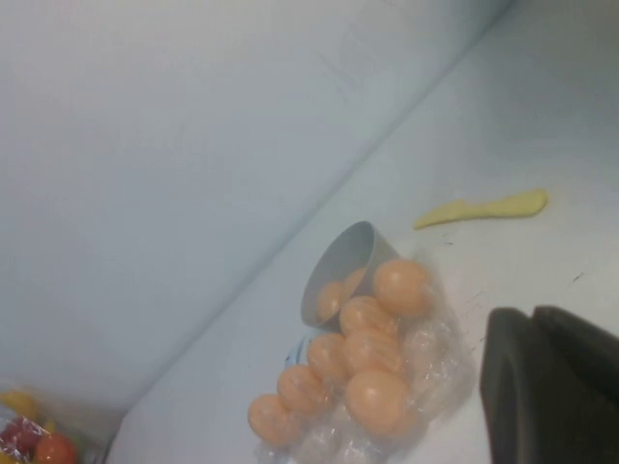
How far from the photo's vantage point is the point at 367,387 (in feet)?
1.33

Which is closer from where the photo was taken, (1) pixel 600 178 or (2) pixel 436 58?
(1) pixel 600 178

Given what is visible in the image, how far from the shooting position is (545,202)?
43.3cm

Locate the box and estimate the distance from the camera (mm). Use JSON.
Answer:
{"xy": [435, 353], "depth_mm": 436}

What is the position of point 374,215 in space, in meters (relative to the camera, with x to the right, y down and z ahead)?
(0.087, -0.028, 0.694)

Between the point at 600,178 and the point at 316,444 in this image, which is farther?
the point at 316,444

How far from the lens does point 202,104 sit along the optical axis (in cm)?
78.0

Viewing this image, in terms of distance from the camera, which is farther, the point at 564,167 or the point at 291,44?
the point at 291,44

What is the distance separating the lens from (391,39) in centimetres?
72.1

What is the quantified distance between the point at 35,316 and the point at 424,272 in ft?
2.65

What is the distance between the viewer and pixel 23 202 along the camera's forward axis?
0.88 m

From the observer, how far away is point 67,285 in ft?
3.23

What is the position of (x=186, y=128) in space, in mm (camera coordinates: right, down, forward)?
(-158, -152, 801)

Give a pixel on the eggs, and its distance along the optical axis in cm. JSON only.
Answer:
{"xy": [377, 398], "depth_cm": 39.9}

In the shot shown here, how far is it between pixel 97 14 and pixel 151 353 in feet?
2.04

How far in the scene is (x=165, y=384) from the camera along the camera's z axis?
1.12m

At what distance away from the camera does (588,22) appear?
0.51 m

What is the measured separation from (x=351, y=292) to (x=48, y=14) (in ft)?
1.66

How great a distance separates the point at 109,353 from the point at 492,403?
107.7 centimetres
